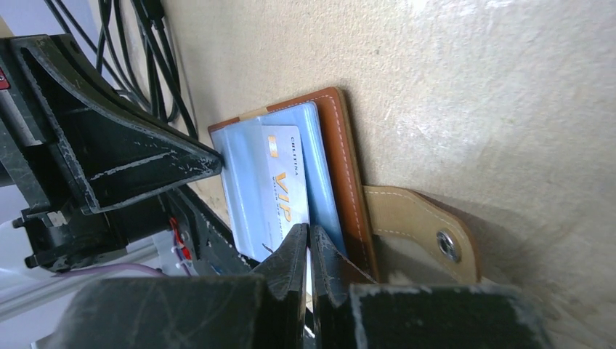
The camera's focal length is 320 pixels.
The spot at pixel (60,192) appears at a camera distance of 0.179 m.
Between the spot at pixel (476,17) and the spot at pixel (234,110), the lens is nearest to the spot at pixel (476,17).
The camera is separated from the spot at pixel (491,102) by 0.085 m.
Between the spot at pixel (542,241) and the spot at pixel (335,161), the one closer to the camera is the spot at pixel (542,241).
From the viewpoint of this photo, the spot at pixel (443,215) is 0.099 m away.
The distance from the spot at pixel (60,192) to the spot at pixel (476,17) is 0.217 m.
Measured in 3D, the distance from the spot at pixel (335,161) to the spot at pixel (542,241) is 0.075 m.
